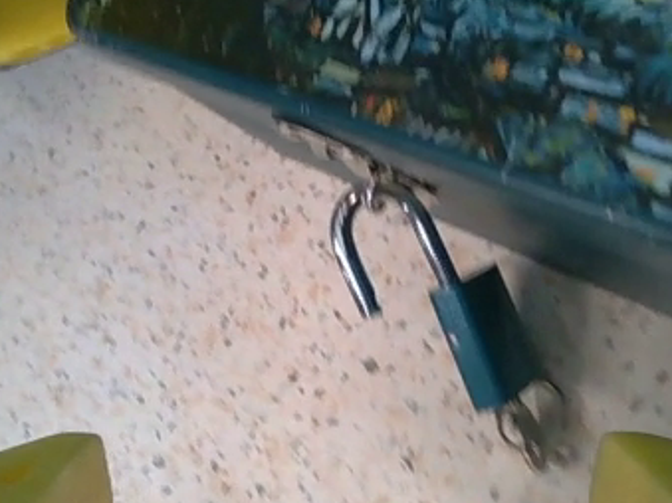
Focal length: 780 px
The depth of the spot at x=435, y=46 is four inches.
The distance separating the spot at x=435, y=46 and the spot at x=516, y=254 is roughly three inches.
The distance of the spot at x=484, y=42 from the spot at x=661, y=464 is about two inches.
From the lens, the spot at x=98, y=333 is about ten inches away.
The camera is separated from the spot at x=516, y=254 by seven inches.
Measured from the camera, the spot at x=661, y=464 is three inches away.
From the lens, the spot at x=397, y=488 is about seven inches away.
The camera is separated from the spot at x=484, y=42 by four inches.
